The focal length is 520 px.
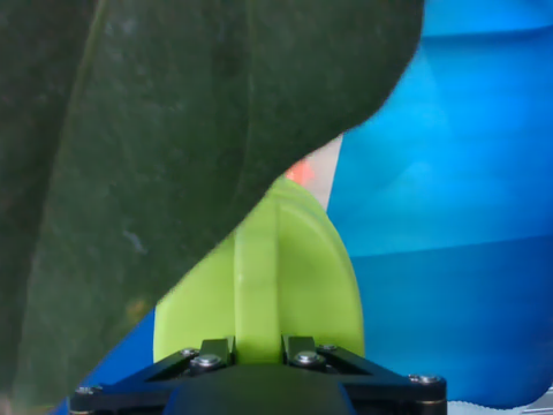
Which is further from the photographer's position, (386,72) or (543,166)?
(543,166)

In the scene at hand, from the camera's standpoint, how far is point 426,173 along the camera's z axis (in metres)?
0.506

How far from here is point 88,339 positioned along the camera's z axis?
13.3 cm

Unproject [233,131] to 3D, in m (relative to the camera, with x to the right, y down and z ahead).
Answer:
(-0.009, -0.016, 0.110)

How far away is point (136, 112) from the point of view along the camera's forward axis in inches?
4.14

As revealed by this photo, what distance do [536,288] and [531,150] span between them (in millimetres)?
175

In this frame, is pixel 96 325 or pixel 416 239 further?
pixel 416 239

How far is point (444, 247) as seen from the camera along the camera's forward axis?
55.2cm

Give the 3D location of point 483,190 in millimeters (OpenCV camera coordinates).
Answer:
(203, -16, 518)

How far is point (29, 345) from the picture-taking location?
128 mm

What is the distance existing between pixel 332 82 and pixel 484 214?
1.570 ft

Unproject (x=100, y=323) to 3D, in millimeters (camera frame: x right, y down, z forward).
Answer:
(-45, 29, 132)

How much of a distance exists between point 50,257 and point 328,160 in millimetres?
395

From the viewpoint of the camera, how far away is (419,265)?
1.851 ft

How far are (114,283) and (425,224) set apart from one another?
1.486 feet

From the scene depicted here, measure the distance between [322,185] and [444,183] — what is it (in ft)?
0.392

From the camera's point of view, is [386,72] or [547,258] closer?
[386,72]

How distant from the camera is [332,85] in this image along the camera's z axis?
3.92 inches

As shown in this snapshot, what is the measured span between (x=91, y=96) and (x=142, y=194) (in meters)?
0.024

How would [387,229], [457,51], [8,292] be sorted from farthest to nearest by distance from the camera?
[387,229] → [457,51] → [8,292]

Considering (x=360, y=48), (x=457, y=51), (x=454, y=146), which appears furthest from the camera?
(x=454, y=146)

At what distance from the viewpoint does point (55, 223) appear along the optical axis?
0.115 metres

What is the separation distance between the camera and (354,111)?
103 mm
